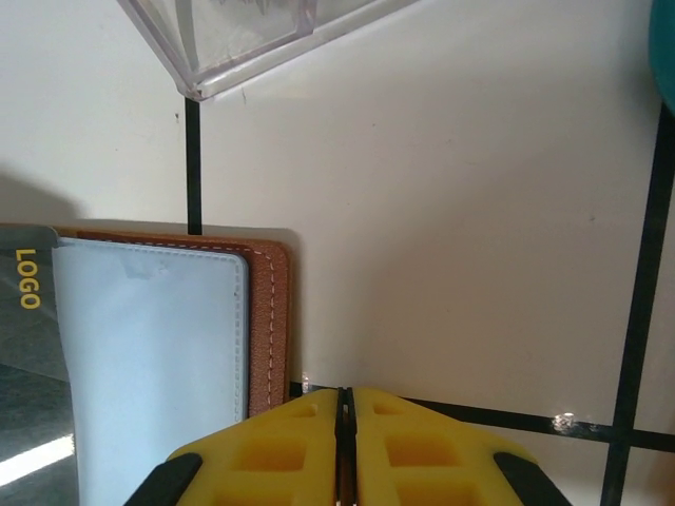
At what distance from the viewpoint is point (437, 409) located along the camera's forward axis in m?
0.096

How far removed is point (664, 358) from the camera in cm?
8.3

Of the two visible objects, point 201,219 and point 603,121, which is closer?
point 603,121

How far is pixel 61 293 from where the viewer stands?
10.5 cm

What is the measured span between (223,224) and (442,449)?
6.9 centimetres

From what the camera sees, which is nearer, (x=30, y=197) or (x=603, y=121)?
(x=603, y=121)

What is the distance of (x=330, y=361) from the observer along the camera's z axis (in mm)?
100

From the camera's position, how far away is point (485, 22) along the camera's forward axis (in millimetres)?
81

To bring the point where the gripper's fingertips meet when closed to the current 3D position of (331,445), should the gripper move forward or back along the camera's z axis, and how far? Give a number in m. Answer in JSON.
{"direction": "back", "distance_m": 0.026}

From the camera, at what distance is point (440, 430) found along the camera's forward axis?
70mm

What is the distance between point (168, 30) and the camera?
97 mm

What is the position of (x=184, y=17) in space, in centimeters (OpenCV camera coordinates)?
(-3.5, -5.5, 9.5)

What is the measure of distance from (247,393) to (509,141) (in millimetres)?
81

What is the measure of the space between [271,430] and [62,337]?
2.72 inches

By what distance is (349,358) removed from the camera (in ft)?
0.325

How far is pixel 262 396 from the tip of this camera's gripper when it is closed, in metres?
0.021

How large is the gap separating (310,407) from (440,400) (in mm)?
33

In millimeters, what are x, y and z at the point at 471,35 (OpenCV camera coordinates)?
(27, -44, 82)

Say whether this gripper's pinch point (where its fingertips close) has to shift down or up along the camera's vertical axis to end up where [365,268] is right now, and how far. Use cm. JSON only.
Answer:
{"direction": "up", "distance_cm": 3.2}

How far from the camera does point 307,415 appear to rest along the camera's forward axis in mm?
77

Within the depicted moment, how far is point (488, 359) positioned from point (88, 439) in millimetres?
105

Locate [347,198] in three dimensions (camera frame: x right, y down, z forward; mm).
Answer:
(2, -13, 93)

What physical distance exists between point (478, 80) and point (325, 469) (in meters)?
0.076

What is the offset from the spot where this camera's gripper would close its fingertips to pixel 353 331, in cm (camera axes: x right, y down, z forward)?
(0.2, -1.7, 0.5)
